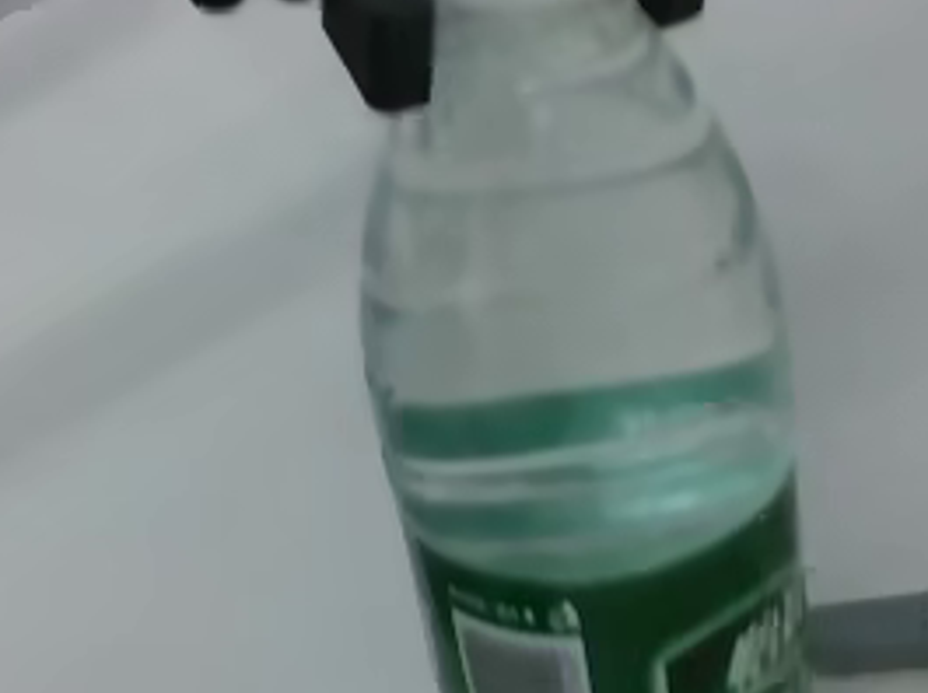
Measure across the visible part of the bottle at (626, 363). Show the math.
Actual size: about 5.8 cm
Opposite edges: (371, 400), (784, 341)
Apparent size = sqrt((784 - 371)^2 + (400 - 341)^2) = 417 px
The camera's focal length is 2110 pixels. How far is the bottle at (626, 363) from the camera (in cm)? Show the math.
Depth = focal length * actual size / apparent size = 2110 * 5.8 / 417 = 29.3 cm
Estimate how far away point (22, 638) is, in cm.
51.8
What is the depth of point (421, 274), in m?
0.286
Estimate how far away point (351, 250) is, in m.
0.610
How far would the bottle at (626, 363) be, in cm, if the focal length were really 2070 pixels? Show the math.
Depth = focal length * actual size / apparent size = 2070 * 5.8 / 417 = 28.8 cm
